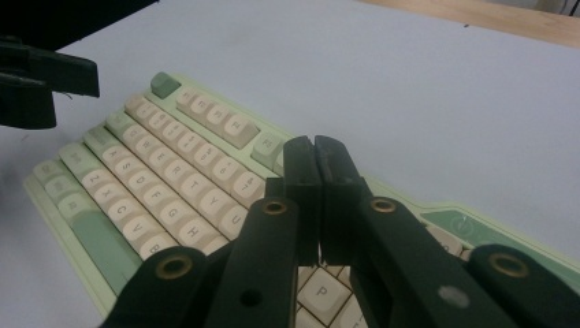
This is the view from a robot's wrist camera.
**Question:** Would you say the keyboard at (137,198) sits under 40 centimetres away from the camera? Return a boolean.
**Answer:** true

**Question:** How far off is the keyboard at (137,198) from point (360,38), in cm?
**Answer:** approx 25.7 centimetres

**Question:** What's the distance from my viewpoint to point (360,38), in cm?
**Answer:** About 30.6 centimetres.

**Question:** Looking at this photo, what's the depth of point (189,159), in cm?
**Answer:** Around 19.0 centimetres.

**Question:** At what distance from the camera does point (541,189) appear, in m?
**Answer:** Roughly 0.178 metres from the viewpoint.

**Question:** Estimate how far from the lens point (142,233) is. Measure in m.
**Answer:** Looks like 0.161 metres.

